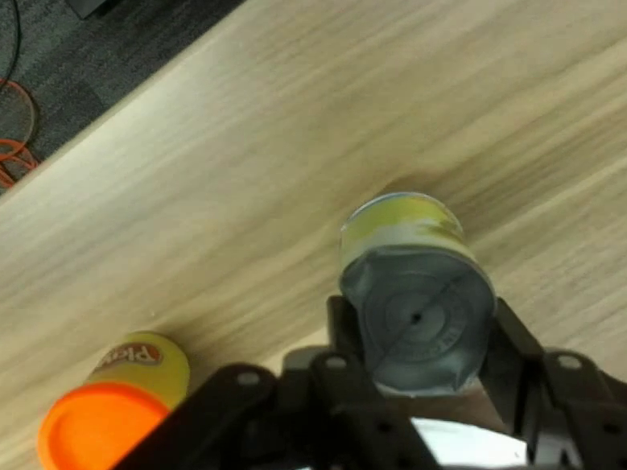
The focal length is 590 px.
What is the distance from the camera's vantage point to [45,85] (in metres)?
1.270

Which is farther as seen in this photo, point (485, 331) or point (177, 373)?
point (177, 373)

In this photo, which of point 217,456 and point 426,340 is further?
point 426,340

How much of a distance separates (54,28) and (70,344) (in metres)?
1.164

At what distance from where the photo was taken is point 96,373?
0.220 m

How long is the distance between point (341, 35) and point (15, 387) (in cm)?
20.8

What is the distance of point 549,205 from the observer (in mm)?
233

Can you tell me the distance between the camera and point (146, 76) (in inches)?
49.63

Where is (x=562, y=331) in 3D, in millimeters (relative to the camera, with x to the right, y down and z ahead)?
(107, 42, 253)

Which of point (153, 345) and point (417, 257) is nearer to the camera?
point (417, 257)

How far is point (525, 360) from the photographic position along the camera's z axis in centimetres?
13.2

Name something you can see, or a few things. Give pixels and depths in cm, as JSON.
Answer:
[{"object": "wooden table", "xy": [179, 228], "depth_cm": 23.8}]

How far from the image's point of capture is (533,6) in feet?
0.683

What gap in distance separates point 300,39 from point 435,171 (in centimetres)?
7.1

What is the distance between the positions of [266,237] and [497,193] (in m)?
0.093

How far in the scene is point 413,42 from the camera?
21.2cm

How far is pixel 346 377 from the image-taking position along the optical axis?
0.392 ft

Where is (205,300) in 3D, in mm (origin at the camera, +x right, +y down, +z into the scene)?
(-46, 28, 249)
